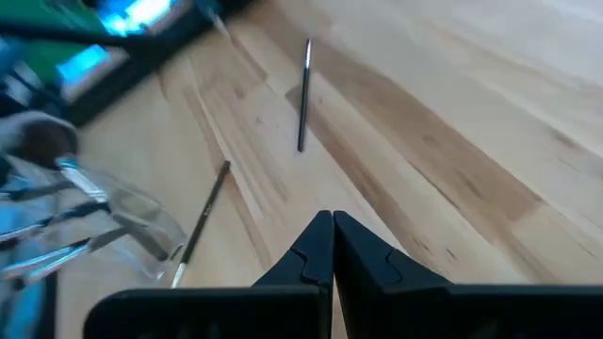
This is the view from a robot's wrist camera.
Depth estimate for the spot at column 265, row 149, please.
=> 0.301 m
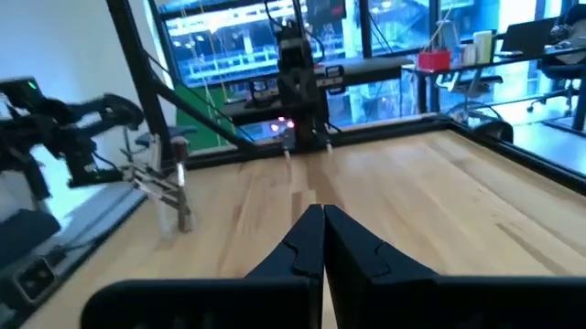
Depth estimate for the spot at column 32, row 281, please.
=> 0.360 m
